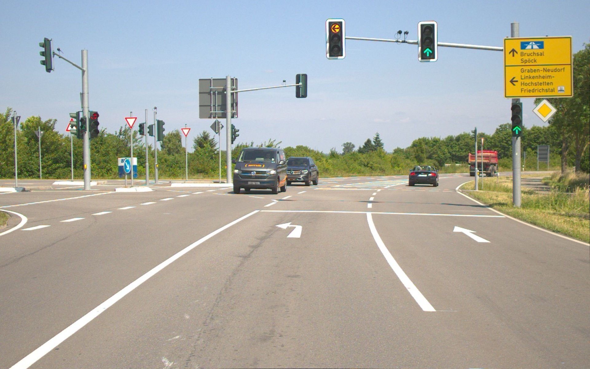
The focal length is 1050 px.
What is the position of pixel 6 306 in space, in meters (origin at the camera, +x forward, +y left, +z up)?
(10.85, 2.95, -1.29)

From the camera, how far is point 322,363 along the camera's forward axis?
7.90m

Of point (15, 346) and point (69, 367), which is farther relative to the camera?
point (15, 346)

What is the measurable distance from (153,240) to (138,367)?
1169 cm

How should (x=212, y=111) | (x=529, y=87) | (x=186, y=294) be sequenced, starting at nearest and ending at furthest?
(x=186, y=294), (x=529, y=87), (x=212, y=111)

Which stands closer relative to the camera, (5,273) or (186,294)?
(186,294)

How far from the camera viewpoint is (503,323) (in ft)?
33.2

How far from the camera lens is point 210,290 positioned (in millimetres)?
12179

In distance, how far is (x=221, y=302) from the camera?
36.5 feet

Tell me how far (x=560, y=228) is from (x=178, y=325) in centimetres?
1683

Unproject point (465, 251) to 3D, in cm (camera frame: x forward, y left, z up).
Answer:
(1795, -295, -119)

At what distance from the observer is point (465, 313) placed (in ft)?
34.9

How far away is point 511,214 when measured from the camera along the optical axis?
30.6 meters

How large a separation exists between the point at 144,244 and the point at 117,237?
1.54 metres

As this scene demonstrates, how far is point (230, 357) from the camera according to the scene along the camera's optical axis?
8131mm

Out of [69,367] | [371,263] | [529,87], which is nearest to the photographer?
[69,367]

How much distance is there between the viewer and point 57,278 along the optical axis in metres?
13.4

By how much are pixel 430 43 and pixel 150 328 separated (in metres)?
27.1

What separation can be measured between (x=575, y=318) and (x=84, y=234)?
1273 centimetres

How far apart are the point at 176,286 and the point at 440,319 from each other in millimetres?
3730

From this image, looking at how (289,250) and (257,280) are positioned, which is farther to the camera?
(289,250)

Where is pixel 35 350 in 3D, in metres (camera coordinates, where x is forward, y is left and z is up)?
(8.40, 2.06, -1.34)

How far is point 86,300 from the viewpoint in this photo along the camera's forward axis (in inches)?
444
